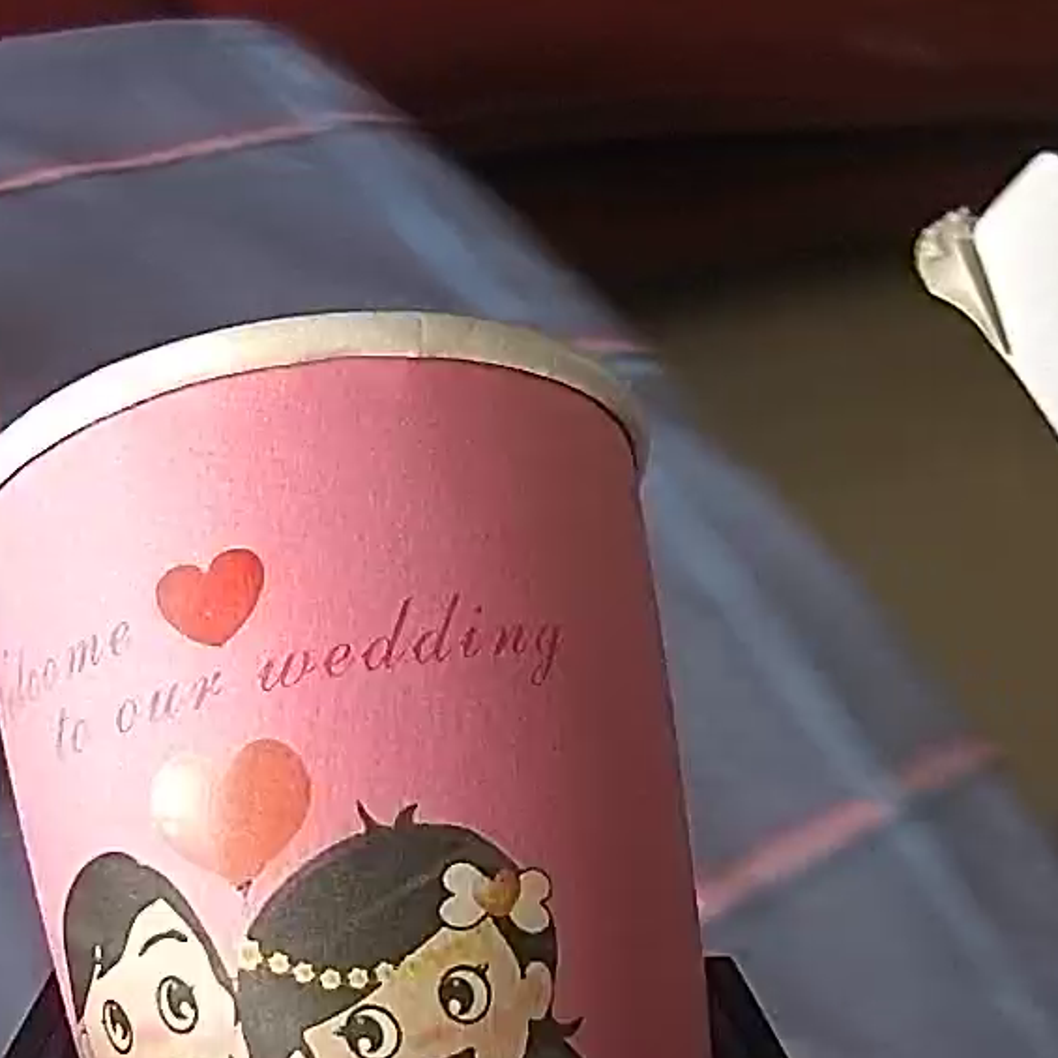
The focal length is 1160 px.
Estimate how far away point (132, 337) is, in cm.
31.5
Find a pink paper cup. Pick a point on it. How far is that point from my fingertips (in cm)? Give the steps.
Where the fingertips would meet: pixel (386, 1001), depth ≈ 13.1 cm
Pink paper cup: pixel (349, 832), depth ≈ 8.2 cm
Forward = object depth - fingertip depth = 8.2 - 13.1 = -4.9 cm
Right of the fingertips ≈ -0.3 cm
Down from the fingertips ≈ -2.5 cm
Straight-line distance = sqrt(forward^2 + right^2 + down^2) = sqrt((-4.9)^2 + (-0.3)^2 + (-2.5)^2) = 5.5 cm
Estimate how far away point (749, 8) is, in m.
0.813
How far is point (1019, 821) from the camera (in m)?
0.264
